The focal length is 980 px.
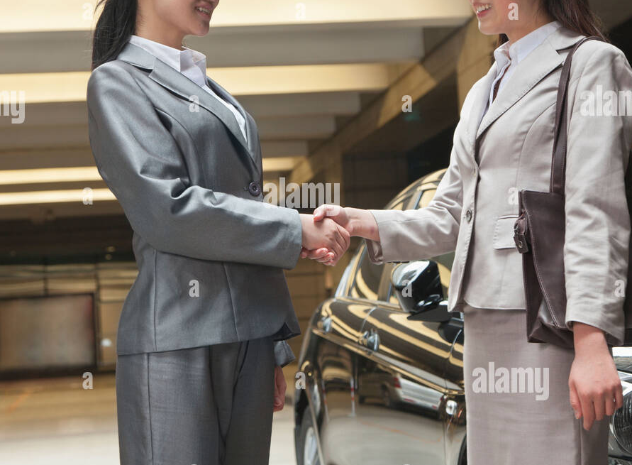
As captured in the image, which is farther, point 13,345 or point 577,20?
point 13,345

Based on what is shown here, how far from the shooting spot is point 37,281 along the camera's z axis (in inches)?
1168

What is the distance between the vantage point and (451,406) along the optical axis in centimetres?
291

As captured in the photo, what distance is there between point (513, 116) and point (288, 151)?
17.1 meters

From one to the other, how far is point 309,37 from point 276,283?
9356 mm

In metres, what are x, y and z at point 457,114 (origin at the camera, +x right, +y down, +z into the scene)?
(1.87, -1.55, 12.91)

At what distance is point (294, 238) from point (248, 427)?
16.5 inches

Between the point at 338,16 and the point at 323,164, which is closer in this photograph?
the point at 338,16

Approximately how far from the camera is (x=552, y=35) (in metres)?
2.07

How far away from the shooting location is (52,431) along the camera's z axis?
10534mm

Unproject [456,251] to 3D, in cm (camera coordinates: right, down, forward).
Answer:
(30, 4, 213)

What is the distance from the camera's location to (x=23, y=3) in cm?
953

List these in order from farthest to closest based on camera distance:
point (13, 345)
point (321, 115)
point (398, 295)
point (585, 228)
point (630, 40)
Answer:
point (13, 345), point (321, 115), point (630, 40), point (398, 295), point (585, 228)

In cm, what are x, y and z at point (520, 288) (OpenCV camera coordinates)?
(41, 11, 196)

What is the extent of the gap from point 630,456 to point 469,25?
28.2ft

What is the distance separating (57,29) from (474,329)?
8490mm

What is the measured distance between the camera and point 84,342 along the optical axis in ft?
97.8

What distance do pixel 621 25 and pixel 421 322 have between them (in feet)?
22.0

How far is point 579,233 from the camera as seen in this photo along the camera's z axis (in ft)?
6.05

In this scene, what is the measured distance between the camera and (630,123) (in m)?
1.91

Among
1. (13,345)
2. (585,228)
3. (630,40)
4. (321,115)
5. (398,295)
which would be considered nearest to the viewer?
(585,228)

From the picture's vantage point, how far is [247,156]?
215 centimetres

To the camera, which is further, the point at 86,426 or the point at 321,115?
the point at 321,115
